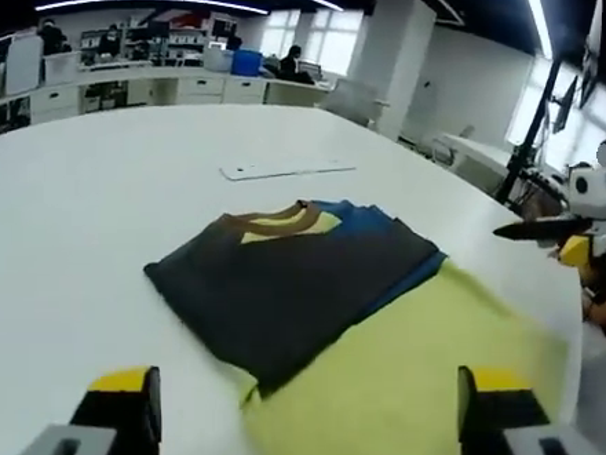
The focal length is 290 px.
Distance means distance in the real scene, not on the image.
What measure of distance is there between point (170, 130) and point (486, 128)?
4.73 metres

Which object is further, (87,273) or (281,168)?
(281,168)

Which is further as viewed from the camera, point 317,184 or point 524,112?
point 524,112

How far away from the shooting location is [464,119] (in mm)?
4022

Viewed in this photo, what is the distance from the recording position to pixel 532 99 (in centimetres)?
307.3

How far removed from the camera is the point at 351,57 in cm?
463.3

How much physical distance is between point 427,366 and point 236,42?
426.3cm

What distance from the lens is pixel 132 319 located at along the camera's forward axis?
194 mm

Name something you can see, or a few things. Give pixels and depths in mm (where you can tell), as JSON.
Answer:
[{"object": "wide white table", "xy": [18, 228]}, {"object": "thin white strip", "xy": [288, 170], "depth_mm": 509}, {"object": "brown collar", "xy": [265, 225], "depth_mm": 319}]

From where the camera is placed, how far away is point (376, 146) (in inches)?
33.20

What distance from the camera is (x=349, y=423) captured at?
0.16m

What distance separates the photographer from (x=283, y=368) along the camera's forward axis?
178 millimetres

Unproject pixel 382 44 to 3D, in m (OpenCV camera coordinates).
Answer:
(1.172, -2.779, 3.650)

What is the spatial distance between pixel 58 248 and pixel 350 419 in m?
0.32

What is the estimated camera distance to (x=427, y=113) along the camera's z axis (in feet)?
14.77

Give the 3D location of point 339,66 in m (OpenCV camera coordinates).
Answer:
(0.687, -3.108, 4.974)

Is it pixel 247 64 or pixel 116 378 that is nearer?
pixel 116 378

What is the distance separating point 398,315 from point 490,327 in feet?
0.41
